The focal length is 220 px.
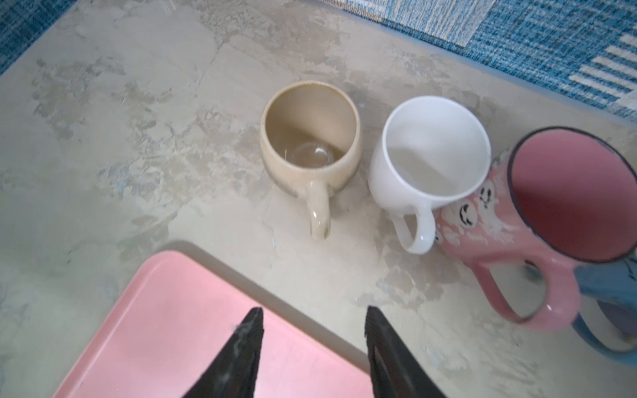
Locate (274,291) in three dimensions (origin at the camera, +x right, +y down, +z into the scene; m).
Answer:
(-0.043, 0.095, 0.239)

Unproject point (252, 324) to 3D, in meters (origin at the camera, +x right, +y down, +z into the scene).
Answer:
(-0.023, 0.044, 0.082)

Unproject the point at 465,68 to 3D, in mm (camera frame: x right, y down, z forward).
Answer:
(213, -168, 315)

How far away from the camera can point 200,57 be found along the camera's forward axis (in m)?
0.323

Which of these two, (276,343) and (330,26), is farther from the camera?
(330,26)

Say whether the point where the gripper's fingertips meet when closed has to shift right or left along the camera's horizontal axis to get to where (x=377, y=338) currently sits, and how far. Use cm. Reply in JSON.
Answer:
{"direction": "right", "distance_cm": 2.3}

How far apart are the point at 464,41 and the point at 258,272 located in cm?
41.6

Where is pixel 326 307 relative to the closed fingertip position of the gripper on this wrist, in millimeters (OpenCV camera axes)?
(13, 59, 140)

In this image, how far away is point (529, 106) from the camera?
29.9 cm

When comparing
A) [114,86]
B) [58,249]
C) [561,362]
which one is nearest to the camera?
[561,362]

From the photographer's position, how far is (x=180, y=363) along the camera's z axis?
0.219 meters

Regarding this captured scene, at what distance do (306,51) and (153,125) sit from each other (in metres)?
0.230

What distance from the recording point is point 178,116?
0.973 feet

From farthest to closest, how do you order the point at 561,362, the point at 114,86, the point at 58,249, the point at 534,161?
the point at 114,86, the point at 58,249, the point at 561,362, the point at 534,161

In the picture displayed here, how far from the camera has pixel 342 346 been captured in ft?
0.736

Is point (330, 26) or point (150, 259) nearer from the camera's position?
point (150, 259)

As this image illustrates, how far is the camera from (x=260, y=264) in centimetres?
24.6

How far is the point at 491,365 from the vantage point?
220mm

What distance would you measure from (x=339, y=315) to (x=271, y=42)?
35.2cm

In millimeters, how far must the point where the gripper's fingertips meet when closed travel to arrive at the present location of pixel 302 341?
155

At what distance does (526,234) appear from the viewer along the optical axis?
14.3 centimetres

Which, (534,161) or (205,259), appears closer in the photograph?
(534,161)

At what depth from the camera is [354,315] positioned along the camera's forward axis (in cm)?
23.2

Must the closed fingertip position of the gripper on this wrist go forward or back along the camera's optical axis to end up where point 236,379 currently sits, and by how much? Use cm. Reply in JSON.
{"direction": "back", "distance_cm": 2.9}

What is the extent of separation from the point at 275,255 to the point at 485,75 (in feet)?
1.190

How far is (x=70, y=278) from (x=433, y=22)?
21.82 inches

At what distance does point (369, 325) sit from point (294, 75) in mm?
308
